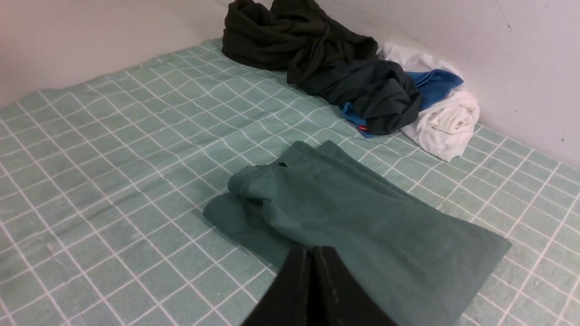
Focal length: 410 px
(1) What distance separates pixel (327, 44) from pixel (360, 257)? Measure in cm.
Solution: 47.9
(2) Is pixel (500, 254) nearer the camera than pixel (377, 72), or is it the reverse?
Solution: pixel (500, 254)
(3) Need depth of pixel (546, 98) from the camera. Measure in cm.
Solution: 69.0
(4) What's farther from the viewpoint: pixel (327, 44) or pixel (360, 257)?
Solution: pixel (327, 44)
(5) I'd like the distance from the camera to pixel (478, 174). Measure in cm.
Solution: 66.9
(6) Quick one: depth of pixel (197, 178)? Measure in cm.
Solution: 61.6
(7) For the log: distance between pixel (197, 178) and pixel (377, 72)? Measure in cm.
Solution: 37.5
